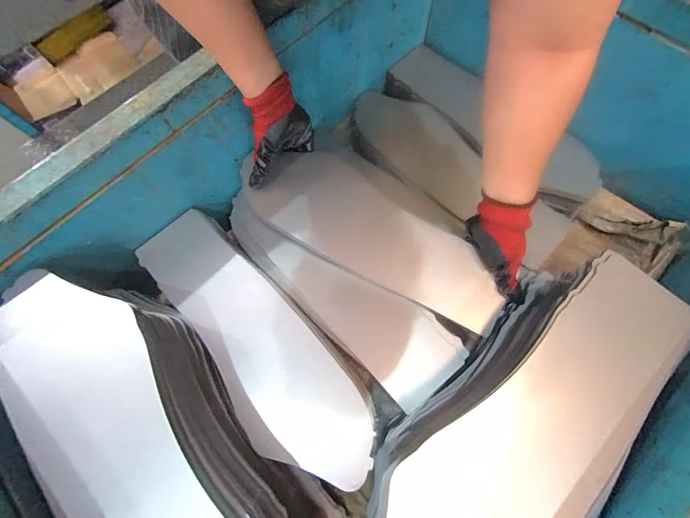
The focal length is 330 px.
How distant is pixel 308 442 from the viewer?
0.404m

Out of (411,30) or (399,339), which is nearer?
(399,339)

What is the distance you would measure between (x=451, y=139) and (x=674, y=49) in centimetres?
31.1

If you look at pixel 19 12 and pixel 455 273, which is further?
pixel 19 12

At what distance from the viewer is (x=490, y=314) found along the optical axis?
1.508ft

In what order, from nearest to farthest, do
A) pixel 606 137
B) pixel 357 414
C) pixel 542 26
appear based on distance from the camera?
pixel 542 26, pixel 357 414, pixel 606 137

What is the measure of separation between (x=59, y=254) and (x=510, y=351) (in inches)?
22.84

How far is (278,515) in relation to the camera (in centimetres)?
33.8

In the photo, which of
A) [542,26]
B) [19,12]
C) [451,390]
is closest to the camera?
[542,26]

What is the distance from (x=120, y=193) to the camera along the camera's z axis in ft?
1.368

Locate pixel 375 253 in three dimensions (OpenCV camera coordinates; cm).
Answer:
(4.7, -0.9, 50.3)

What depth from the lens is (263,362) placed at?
44.0 cm

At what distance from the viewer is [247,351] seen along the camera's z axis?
0.446 metres

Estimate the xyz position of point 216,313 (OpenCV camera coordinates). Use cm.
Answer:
(-18.3, 7.8, 46.5)

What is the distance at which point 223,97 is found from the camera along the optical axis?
0.427 meters

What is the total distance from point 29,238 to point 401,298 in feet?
1.525

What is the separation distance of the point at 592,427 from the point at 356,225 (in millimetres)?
374

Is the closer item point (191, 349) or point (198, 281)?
point (191, 349)

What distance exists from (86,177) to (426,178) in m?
0.509

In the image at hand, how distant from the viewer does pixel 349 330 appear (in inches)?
18.45

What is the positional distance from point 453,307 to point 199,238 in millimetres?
395

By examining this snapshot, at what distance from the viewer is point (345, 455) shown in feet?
1.300

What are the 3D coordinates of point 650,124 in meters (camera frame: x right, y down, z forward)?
(0.510, -0.224, 0.543)
